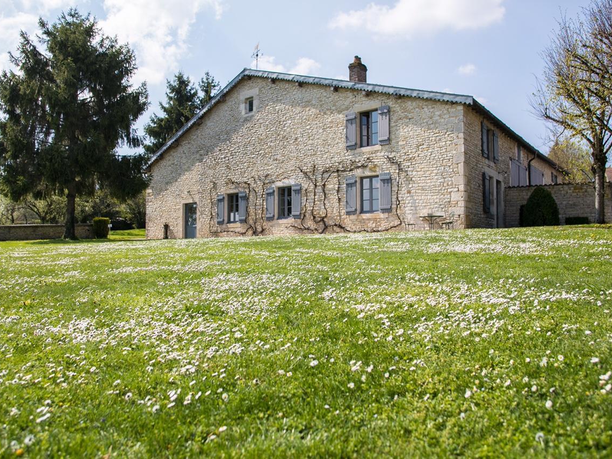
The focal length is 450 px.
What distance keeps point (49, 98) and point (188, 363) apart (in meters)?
25.4

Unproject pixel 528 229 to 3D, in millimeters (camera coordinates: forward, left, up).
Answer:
(14618, -7177, -9)

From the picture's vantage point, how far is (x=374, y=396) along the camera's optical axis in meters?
3.35

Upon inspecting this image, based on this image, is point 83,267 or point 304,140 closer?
point 83,267

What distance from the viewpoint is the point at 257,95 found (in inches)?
941

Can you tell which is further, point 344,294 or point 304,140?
point 304,140

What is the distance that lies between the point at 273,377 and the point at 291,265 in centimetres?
568

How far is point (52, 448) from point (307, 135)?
20230mm

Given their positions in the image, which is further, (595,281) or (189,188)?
(189,188)

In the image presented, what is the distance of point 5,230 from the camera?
89.6 ft

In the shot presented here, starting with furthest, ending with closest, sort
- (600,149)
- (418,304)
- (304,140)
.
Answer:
(304,140) > (600,149) > (418,304)

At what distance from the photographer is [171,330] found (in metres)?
5.12

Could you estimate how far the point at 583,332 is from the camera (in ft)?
13.6

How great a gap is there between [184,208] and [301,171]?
866 centimetres

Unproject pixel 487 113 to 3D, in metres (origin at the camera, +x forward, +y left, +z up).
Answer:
(19.51, -7.80, 4.99)

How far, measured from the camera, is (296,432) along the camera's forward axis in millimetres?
2923

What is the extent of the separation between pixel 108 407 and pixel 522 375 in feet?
10.3

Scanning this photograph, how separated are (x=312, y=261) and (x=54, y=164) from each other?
806 inches

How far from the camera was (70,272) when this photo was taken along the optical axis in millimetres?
9560

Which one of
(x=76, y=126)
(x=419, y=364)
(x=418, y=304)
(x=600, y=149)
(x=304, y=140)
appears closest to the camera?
(x=419, y=364)

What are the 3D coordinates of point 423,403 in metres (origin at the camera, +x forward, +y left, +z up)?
(3.19, -0.83, -1.23)

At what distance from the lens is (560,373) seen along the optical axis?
11.1 ft

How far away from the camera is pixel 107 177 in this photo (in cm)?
2642
